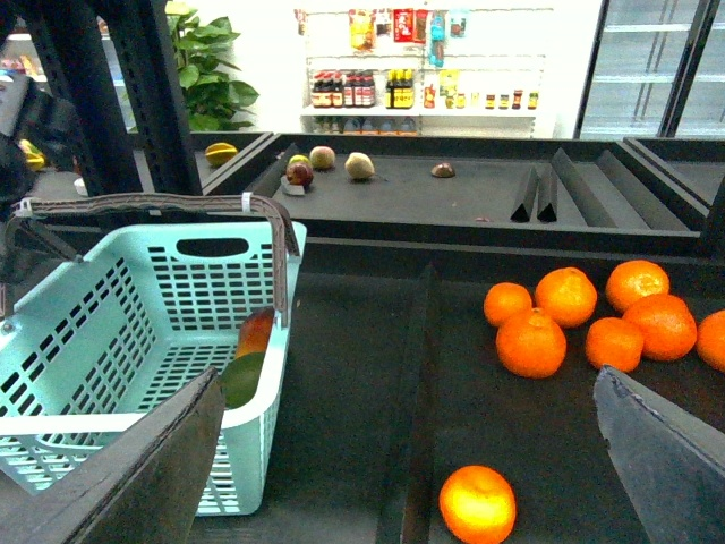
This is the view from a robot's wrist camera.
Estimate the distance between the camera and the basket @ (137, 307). 671 mm
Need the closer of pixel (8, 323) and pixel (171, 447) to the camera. pixel (171, 447)
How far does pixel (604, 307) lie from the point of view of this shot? 782 mm
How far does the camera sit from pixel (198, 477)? 87 mm
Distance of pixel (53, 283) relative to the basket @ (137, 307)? 173 mm
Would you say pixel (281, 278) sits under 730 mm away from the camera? yes
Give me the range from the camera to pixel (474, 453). 543 mm
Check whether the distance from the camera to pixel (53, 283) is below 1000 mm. yes
